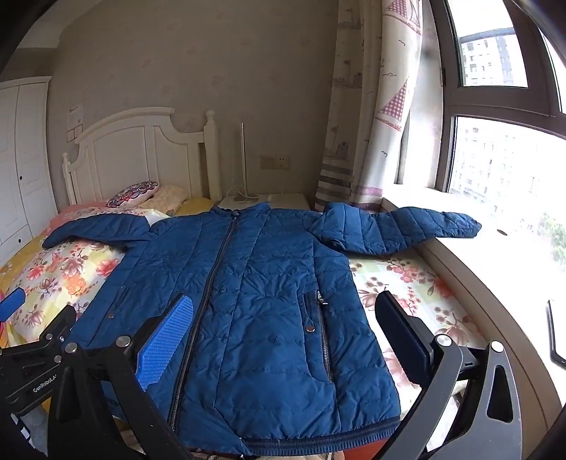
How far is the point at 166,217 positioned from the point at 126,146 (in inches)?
38.01

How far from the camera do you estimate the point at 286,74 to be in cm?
103.8

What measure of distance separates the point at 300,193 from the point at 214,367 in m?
1.235

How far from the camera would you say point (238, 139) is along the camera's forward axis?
120.7cm

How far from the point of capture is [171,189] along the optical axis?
3.893 ft

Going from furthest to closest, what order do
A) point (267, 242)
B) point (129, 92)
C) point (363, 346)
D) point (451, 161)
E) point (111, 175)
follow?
point (111, 175)
point (129, 92)
point (451, 161)
point (267, 242)
point (363, 346)

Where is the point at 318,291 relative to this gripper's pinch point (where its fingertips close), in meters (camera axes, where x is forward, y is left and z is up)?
(0.227, -0.056, -0.060)

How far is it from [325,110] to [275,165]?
1.520 ft

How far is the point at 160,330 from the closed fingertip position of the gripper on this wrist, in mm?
77

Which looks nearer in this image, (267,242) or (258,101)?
(267,242)

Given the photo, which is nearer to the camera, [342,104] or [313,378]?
[313,378]

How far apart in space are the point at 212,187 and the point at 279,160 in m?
0.444

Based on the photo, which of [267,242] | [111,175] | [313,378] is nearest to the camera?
[313,378]

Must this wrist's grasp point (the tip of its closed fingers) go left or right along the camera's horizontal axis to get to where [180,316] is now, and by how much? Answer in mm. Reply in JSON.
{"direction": "left", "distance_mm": 51}

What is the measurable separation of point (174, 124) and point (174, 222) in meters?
0.927

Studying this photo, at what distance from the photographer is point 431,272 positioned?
402 millimetres

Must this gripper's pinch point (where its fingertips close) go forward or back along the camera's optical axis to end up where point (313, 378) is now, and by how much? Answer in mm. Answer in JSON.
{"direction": "forward", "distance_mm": 80}

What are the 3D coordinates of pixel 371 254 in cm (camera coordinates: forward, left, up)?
(45.3, -19.1, -4.6)

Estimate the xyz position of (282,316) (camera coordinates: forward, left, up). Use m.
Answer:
(0.301, 0.002, -0.120)

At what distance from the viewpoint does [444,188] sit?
80.7 centimetres

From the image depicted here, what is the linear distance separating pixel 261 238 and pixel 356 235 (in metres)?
0.227

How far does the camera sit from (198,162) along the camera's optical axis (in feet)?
4.027

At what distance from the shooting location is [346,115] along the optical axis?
0.895 metres

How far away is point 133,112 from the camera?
3.323 feet

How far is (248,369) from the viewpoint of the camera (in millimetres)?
211

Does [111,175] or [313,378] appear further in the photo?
[111,175]

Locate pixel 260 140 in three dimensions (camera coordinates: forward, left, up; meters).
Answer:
(1.220, 0.146, 0.559)
